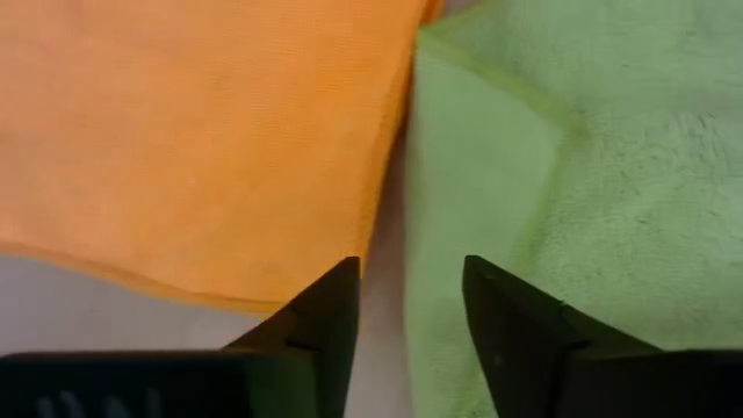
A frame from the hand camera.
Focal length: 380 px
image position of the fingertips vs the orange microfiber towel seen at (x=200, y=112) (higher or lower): Lower
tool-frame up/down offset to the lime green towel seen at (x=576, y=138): Up 34 millimeters
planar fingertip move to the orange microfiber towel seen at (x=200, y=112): Left 85 millimeters, up 41 millimeters
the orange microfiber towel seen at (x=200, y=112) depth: 160 millimeters
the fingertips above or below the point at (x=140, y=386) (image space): Above
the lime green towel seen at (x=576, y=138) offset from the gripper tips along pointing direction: 45 millimeters
